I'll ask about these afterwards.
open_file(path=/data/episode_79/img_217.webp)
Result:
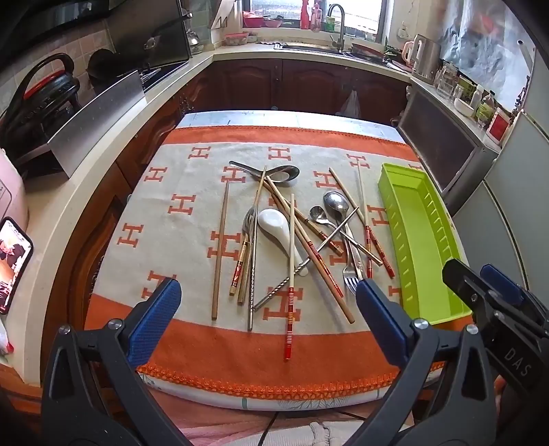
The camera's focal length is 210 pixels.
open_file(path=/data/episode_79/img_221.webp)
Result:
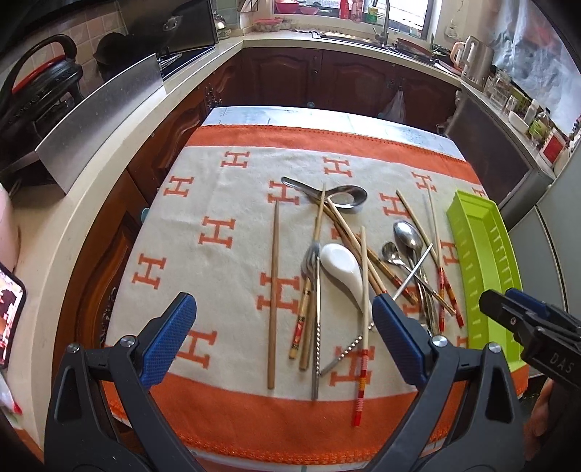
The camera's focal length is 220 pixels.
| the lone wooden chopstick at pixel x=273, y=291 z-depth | 242mm |
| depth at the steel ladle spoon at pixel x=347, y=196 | 313mm |
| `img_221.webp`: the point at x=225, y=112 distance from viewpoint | 476mm |
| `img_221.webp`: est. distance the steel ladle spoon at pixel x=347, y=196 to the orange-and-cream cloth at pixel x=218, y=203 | 187mm |
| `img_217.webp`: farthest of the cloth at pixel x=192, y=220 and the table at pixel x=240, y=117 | the table |
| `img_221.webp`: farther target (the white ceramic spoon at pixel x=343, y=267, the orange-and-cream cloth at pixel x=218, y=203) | the orange-and-cream cloth |
